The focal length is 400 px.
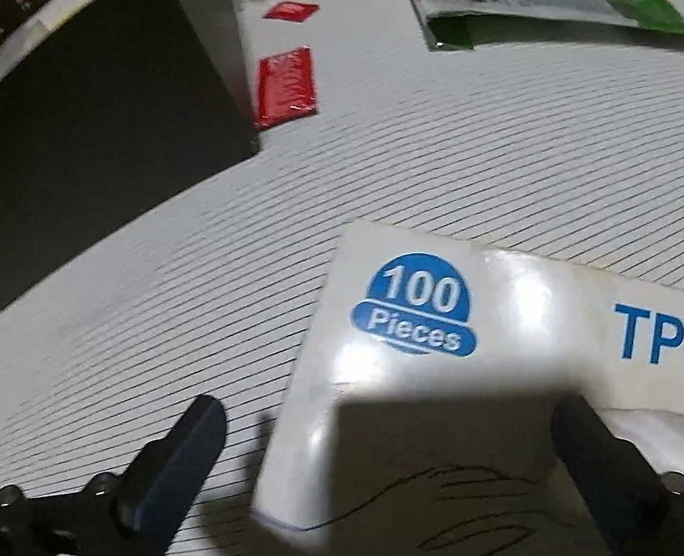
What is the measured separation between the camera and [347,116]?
0.656 feet

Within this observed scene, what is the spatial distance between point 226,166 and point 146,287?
0.077m

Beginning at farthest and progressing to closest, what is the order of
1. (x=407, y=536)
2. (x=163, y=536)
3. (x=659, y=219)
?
(x=659, y=219), (x=407, y=536), (x=163, y=536)

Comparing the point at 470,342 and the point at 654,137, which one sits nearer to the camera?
the point at 470,342

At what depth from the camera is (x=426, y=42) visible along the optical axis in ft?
0.702

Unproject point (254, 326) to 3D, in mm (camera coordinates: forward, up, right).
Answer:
(164, -20, -37)

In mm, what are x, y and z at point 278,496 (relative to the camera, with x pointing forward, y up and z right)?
(117, -72, -23)

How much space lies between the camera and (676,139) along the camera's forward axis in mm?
148

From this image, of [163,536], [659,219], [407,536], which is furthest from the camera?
[659,219]

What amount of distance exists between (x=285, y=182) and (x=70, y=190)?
0.399 ft

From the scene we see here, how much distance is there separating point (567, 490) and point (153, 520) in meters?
0.115

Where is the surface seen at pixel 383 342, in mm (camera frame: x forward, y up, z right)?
(125, -20, 13)

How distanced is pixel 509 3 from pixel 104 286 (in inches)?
11.67

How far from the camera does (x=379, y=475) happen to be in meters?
0.113

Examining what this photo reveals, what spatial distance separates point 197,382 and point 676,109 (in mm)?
293

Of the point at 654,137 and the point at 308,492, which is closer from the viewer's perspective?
the point at 308,492

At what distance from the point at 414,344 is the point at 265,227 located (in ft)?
0.313

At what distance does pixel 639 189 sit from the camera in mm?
144

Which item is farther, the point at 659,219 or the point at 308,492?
the point at 659,219

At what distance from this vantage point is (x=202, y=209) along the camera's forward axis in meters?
0.198

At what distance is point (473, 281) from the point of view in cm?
12.5

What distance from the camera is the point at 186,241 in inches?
7.58

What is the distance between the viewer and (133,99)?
0.493 ft
